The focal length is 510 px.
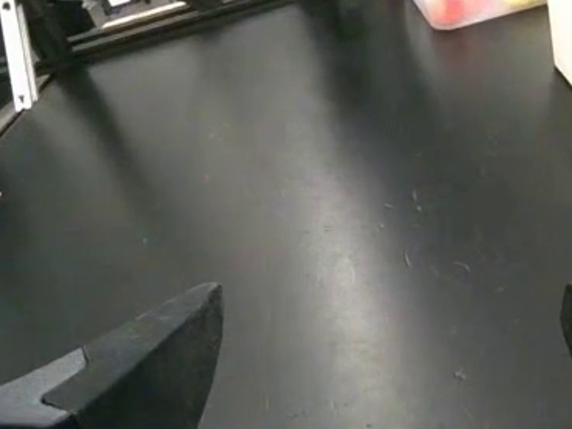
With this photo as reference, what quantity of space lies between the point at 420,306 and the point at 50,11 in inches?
26.91

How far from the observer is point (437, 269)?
24.3 centimetres

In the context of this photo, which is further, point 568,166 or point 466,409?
point 568,166

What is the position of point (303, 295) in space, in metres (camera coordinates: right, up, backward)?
(0.010, -0.042, -0.262)

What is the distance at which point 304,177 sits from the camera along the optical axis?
13.44 inches

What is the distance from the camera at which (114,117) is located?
21.16 inches

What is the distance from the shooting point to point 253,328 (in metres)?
0.257

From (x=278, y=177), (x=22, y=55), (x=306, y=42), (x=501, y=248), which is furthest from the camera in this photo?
(x=22, y=55)

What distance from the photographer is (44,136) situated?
559mm

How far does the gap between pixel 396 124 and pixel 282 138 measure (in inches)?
3.48

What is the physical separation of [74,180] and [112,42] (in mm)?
352

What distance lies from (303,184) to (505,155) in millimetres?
129

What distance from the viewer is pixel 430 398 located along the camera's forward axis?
0.641 feet

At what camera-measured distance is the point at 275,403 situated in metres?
0.220

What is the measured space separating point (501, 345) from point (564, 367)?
26mm

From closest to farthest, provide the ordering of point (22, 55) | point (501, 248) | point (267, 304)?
point (501, 248), point (267, 304), point (22, 55)

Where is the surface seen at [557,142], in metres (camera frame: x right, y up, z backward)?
(0.160, 0.043, -0.281)

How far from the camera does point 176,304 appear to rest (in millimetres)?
97

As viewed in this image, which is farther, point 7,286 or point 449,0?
point 449,0

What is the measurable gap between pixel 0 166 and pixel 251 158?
0.291 meters

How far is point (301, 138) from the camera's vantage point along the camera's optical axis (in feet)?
1.255

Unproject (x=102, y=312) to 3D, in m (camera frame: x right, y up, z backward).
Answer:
(-0.104, -0.057, -0.306)

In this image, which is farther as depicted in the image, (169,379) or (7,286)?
(7,286)
